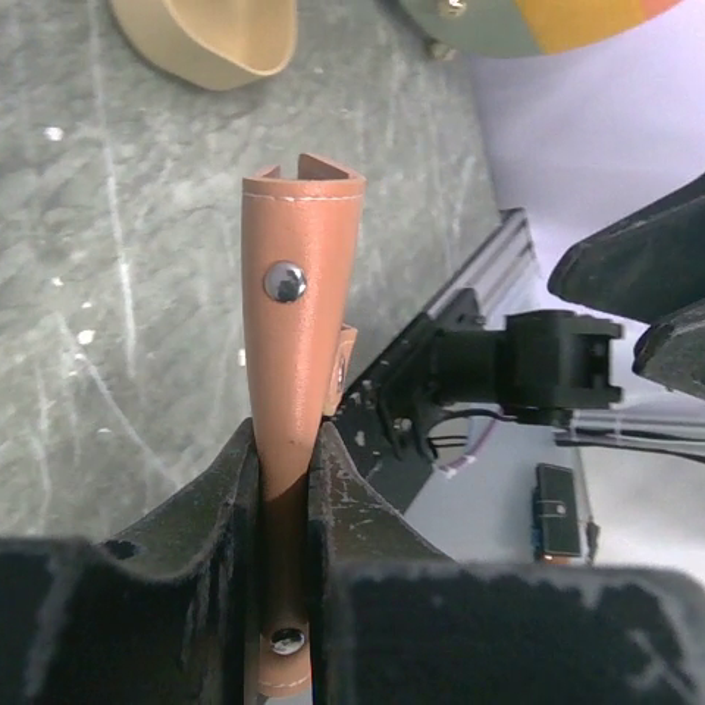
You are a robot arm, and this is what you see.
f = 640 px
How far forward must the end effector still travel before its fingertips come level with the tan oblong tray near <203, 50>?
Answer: 23.2 centimetres forward.
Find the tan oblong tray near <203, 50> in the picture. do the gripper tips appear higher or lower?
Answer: The gripper tips are lower in the picture.
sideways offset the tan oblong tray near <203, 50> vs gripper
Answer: It comes to 5.4 centimetres to the left.
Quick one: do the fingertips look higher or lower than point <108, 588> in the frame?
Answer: The fingertips are higher in the frame.
